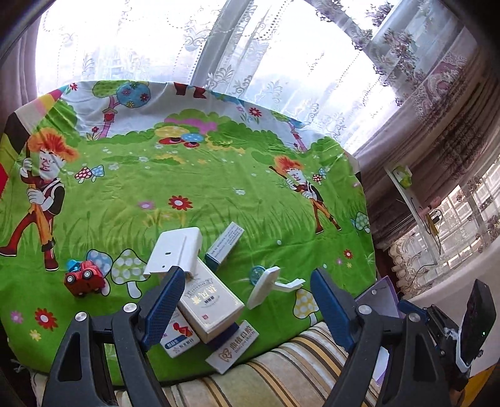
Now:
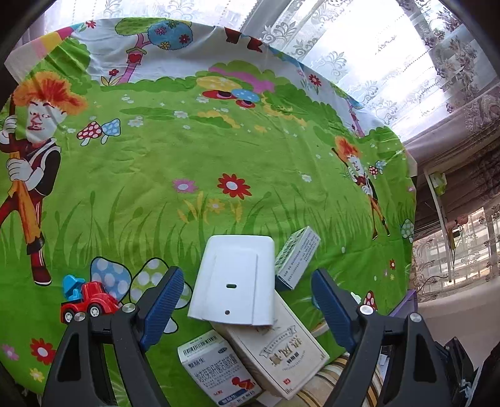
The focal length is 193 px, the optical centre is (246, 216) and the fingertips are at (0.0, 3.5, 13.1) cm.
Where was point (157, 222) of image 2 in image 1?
[129, 227]
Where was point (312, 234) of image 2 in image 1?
[236, 227]
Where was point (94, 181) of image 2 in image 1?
[89, 205]
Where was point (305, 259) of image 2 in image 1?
[229, 243]
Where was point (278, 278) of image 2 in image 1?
[206, 255]
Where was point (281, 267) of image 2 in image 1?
[209, 248]
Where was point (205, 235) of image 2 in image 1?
[160, 234]
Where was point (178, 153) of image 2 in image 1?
[142, 185]
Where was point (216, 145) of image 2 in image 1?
[168, 177]
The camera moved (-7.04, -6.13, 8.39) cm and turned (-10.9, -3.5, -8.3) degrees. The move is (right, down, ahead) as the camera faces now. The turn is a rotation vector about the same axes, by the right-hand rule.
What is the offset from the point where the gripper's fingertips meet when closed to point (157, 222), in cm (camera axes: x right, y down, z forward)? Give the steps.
Match in image 1: (129, 227)
Lens distortion: noticeable, but triangulation still works here
Without the rotation = (129, 227) rotated by (10.9, 3.5, 8.3) degrees = (145, 175)
Shift in y = 175 − 222 = -47 px
Pixels from centre = 175 − 216 = -41 px
Depth = (focal length × move down − pixels from centre × move ahead) ÷ shift = (193 × (-6.13) − (-41) × 8.39) ÷ (-47) = (-1183.09 − (-343.99)) ÷ (-47) = -839.1 ÷ (-47) = 17.9 cm
Right of the camera ≈ -8.9 cm
Down from the camera ≈ 0.6 cm
Offset = (right, down, depth) − fingertips = (-8.9, 0.6, 17.9) − (0.0, 3.5, 13.1) = (-8.9, -2.9, 4.8) cm
Between the fingers? no
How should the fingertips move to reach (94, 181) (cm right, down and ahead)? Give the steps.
Match in image 1: (89, 205)
Lens distortion: too large to triangulate
Depth by eye ≈ 15.2 cm
Right of the camera ≈ -15.8 cm
Down from the camera ≈ -3.7 cm
Offset = (right, down, depth) − fingertips = (-15.8, -3.7, 15.2) − (0.0, 3.5, 13.1) = (-15.8, -7.2, 2.1) cm
Between the fingers? no
